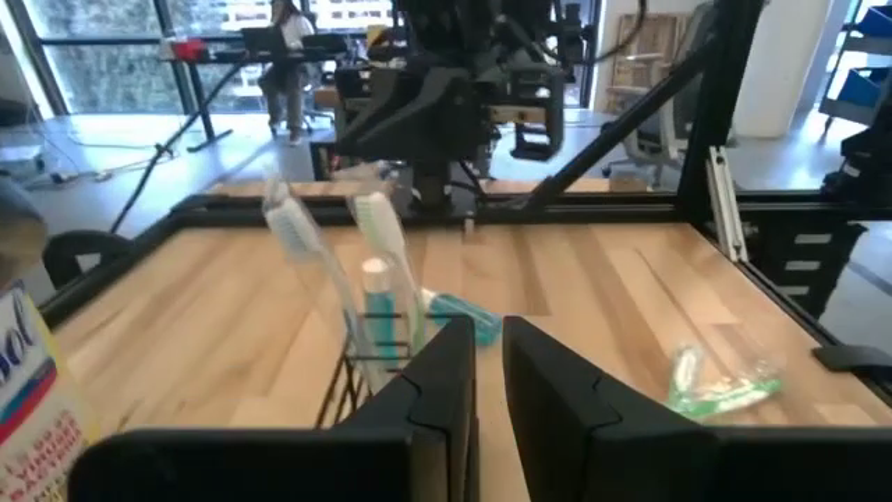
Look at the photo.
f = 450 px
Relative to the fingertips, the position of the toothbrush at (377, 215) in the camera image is higher.
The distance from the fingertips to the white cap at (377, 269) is 11 centimetres.
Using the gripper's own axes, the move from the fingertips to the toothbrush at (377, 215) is 4 centimetres left, 0 centimetres up and 10 centimetres forward.
